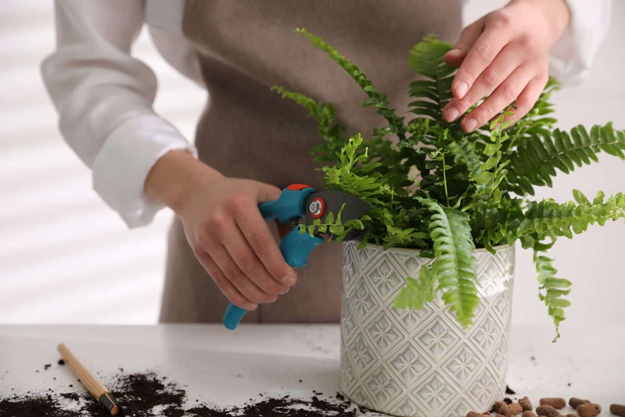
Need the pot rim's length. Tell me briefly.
I'd guess 6.0 inches.
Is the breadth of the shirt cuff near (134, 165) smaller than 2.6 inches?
no
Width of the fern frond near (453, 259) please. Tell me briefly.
My estimate is 1.4 inches.
